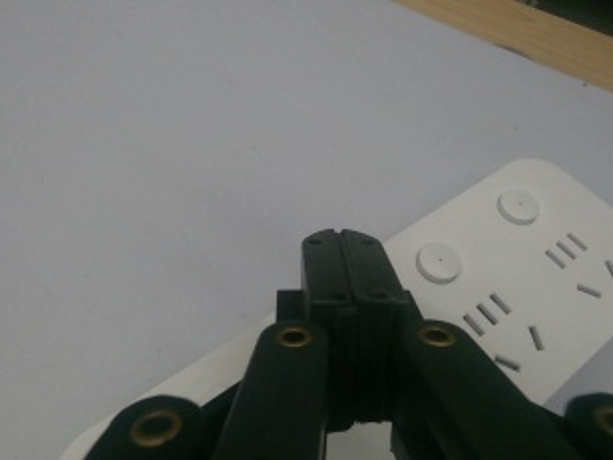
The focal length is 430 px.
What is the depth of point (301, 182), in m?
0.198
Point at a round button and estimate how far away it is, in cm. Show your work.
Pixel: (438, 261)
Endpoints: (422, 247), (452, 277)
Apparent span = sqrt((452 - 422)^2 + (277 - 247)^2) = 42 px
Real span ≈ 1.3 cm
Distance = focal length * real span / apparent span = 430 * 1.3 / 42 = 13.3 cm
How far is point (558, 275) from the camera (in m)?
0.144
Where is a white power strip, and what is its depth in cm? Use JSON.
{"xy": [526, 265], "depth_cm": 14.5}
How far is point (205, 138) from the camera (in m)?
0.210
